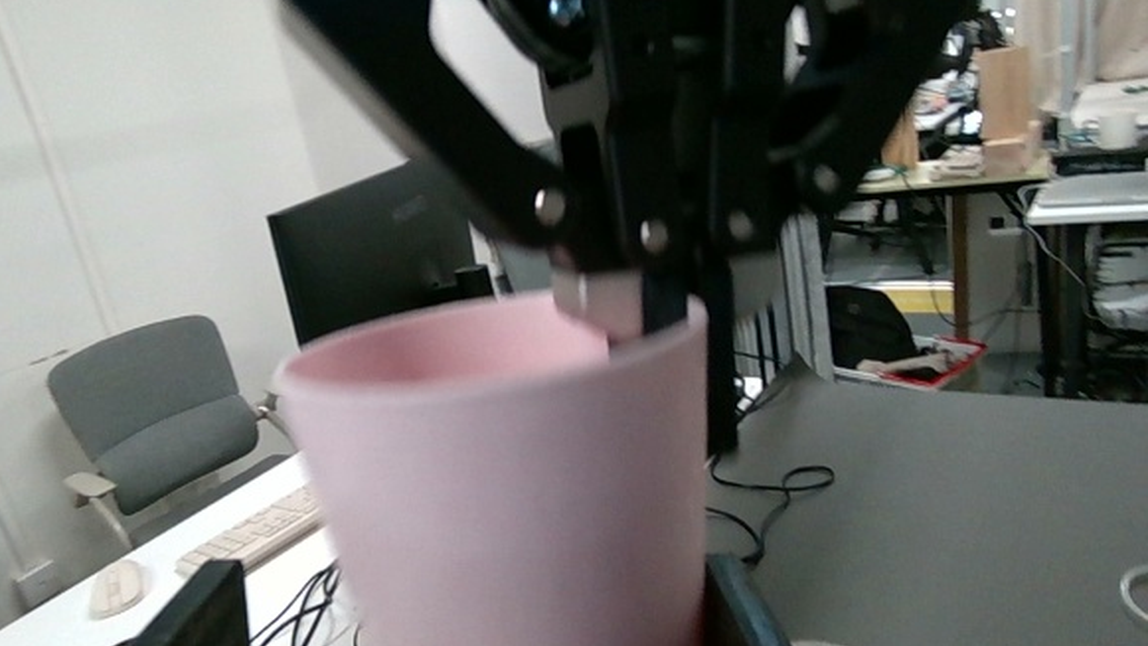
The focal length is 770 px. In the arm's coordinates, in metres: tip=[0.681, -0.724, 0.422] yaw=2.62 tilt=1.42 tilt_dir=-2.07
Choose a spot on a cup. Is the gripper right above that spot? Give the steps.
Cup: at (508, 465)
Going straight down, the gripper lands at: (474, 603)
Error right in the picture: about 0.019 m
Error up in the picture: about -0.045 m (measured in the arm's xy plane; from this camera angle, the point appears above the landing spot)
Picture right, in the arm's axes = (cos(yaw), sin(yaw)) = (cos(2.62), sin(2.62)) = (-0.867, 0.498)
Picture up, in the arm's axes = (-sin(yaw), cos(yaw)) = (-0.498, -0.867)
Move = error right * picture right + error up * picture up = 0.019 * (-0.867, 0.498) + (-0.045) * (-0.498, -0.867) = (0.006, 0.048) m
Target = tip + move = (0.681, -0.724) + (0.006, 0.048) = (0.687, -0.676) m
Length of the move = sqrt(0.006^2 + 0.048^2) = 0.048 m
Lined up (within 0.02 m)? 0.048 >= 0.02, so no
